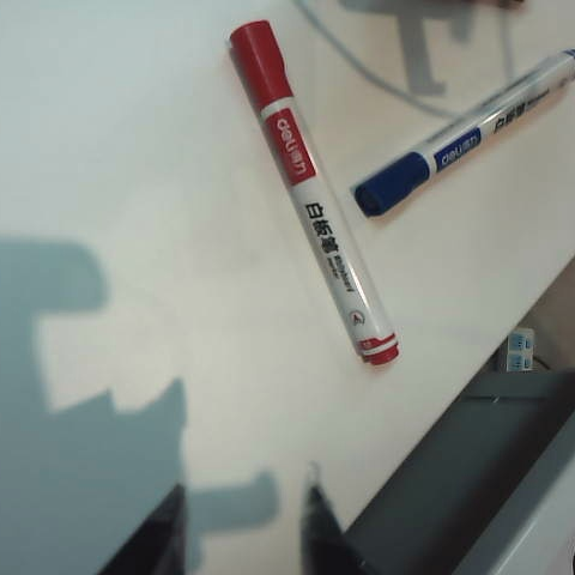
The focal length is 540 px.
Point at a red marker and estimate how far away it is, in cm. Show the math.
Location: (315, 193)
Edges: (244, 24), (381, 363)
Size in pixels = √((381 − 244)² + (363 − 24)²) = 366 px
True size ≈ 14.3 cm
Depth = focal length × true size ÷ size in pixels = 540 × 14.3 ÷ 366 = 21.1 cm
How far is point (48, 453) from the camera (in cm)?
18.5
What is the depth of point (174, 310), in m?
0.203
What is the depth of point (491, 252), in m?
0.257
